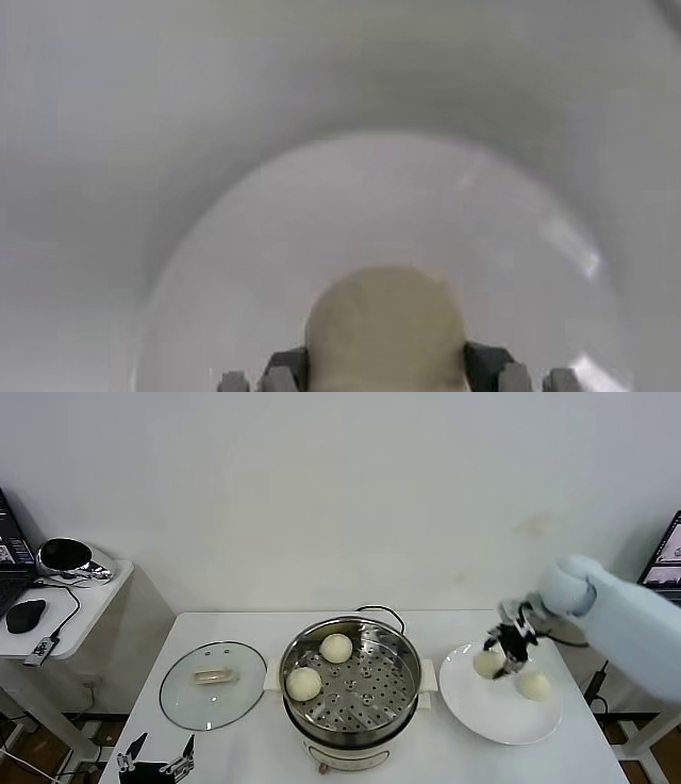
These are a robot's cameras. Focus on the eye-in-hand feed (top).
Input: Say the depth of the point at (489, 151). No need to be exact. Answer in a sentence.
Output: It's 359 millimeters away.
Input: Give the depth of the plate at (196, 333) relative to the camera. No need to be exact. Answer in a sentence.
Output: It's 312 millimeters away.
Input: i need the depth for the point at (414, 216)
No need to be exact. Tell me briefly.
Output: Depth: 338 millimeters.
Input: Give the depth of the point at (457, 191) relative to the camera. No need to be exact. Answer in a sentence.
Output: I'd say 336 millimeters.
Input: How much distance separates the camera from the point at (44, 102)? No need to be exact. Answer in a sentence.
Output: That's 326 millimeters.
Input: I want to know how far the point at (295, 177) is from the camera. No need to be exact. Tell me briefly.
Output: Roughly 318 millimeters from the viewpoint.
